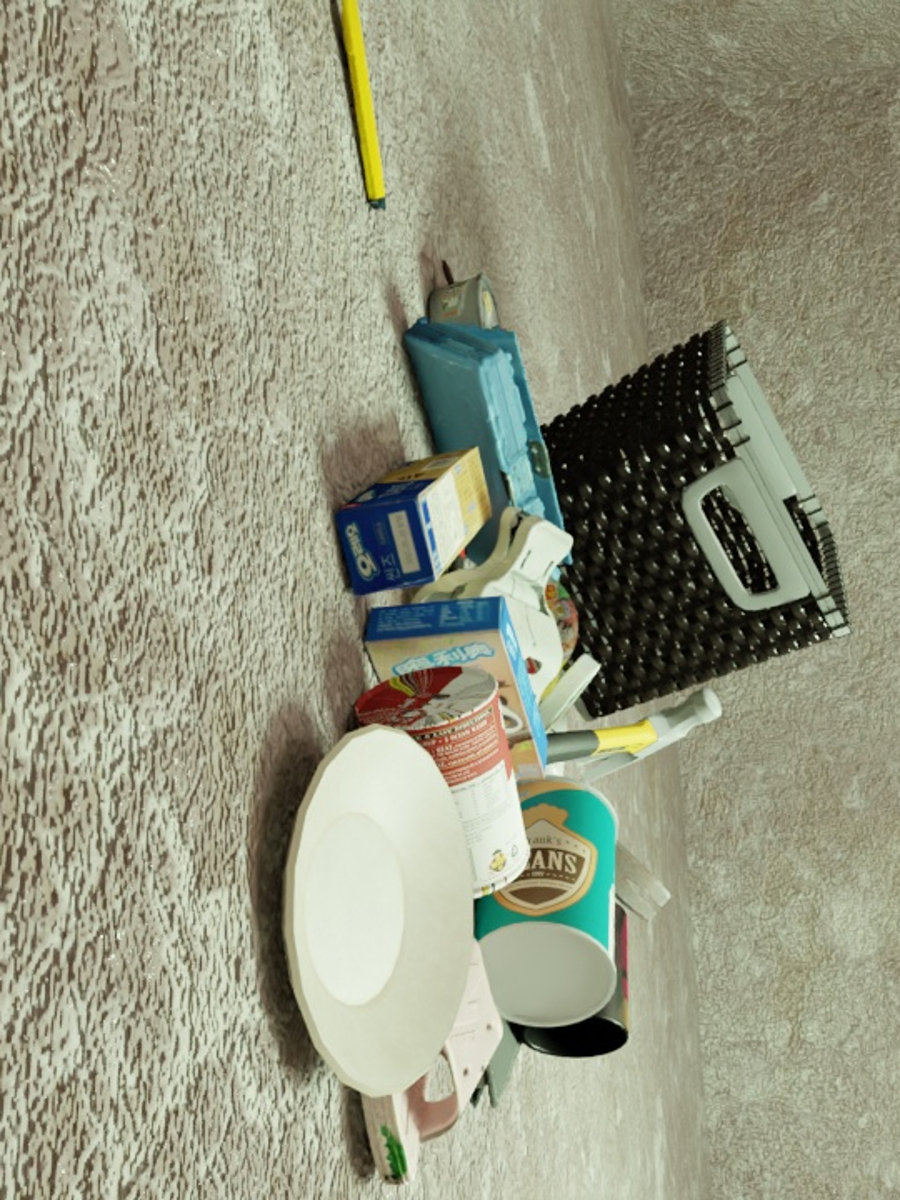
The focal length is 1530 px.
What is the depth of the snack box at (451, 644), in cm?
99.0
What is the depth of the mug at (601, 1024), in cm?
114.7
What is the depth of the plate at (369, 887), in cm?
80.1
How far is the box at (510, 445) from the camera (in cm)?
118.1
